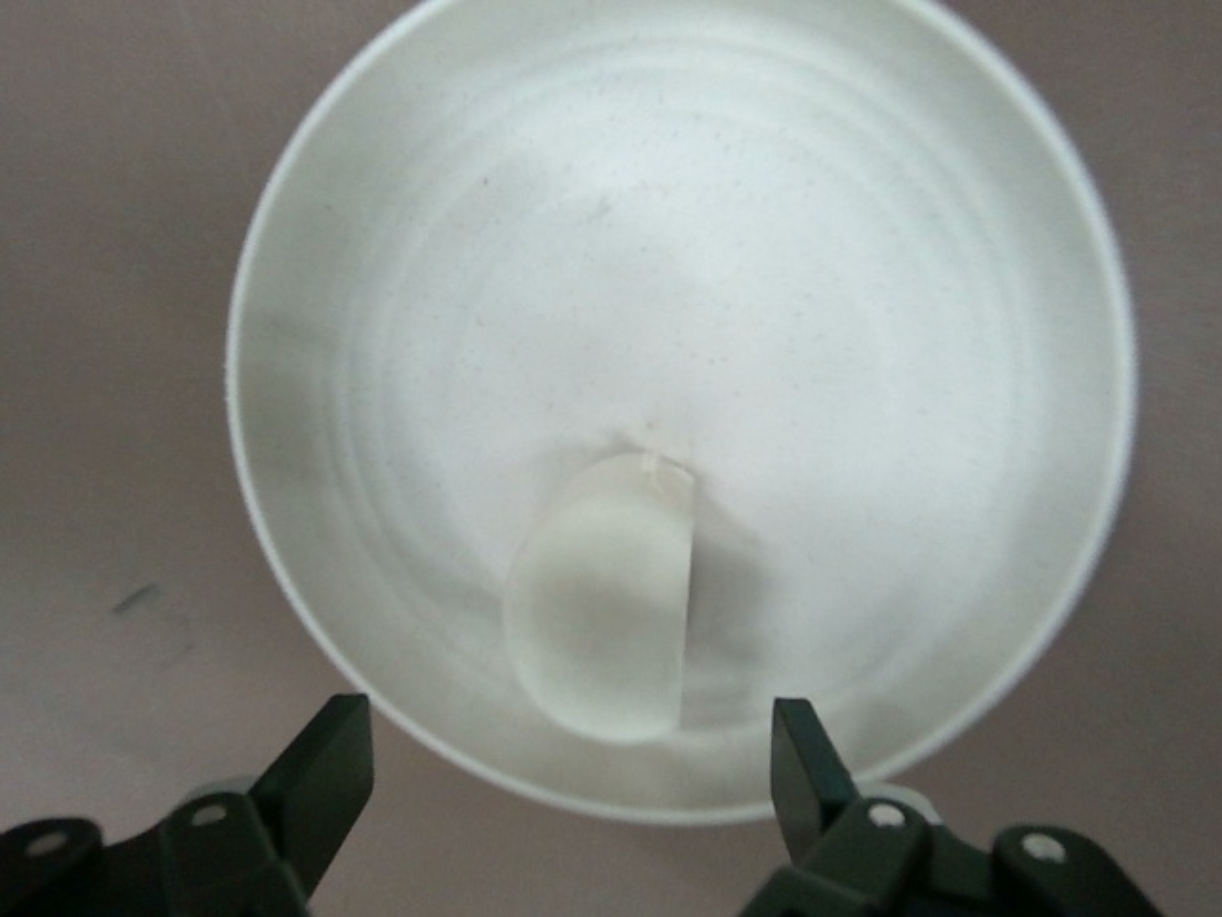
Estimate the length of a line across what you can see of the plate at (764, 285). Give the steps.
Actual span: about 19.5 cm
Opposite edges: (230, 412), (1133, 412)
Span in the image = 1133 - 230 = 903 px
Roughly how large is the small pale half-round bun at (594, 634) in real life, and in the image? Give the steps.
Actual span: about 6.6 cm
Opposite edges: (587, 735), (607, 457)
Span in the image = sqrt((607 - 587)^2 + (735 - 457)^2) = 279 px
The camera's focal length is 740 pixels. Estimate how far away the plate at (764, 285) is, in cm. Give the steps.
Depth = focal length * actual span / span in the image = 740 * 19.5 / 903 = 16.0 cm
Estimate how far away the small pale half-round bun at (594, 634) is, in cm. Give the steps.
Depth = focal length * actual span / span in the image = 740 * 6.6 / 279 = 17.5 cm
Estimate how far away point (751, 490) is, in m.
0.182
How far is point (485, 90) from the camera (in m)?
0.162
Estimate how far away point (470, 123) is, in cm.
16.6
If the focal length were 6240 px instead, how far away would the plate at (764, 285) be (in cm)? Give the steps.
Depth = focal length * actual span / span in the image = 6240 * 19.5 / 903 = 134.8 cm
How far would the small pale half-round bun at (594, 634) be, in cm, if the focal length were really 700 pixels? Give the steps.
Depth = focal length * actual span / span in the image = 700 * 6.6 / 279 = 16.6 cm
